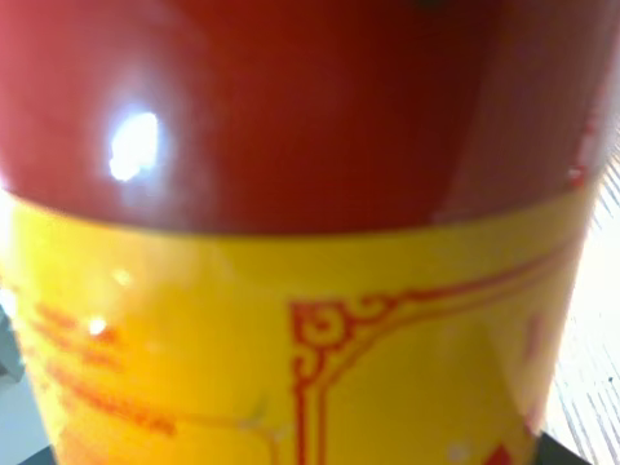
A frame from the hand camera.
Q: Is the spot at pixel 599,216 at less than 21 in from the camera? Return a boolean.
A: true
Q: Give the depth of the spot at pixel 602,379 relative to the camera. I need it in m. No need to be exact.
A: approximately 0.26 m
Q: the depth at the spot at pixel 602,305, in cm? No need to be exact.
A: approximately 26 cm
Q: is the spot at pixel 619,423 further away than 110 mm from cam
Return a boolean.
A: true
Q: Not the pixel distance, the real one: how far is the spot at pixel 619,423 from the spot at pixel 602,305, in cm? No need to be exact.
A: approximately 7 cm
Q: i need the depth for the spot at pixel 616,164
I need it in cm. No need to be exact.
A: approximately 27 cm
